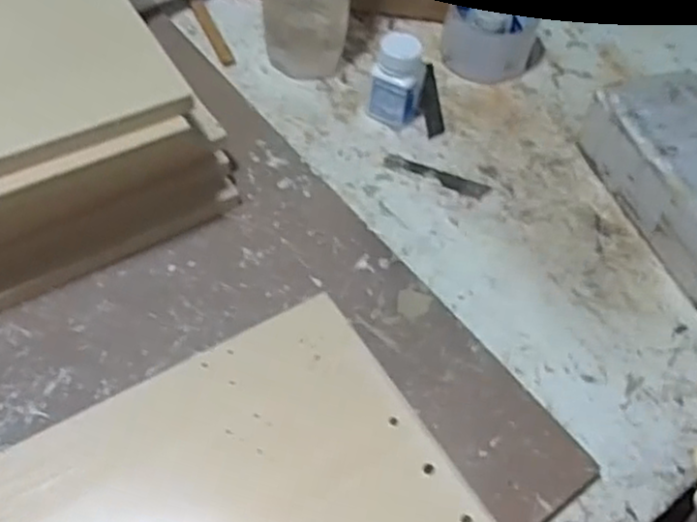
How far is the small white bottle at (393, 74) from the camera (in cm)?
63.2
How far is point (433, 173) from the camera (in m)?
0.62
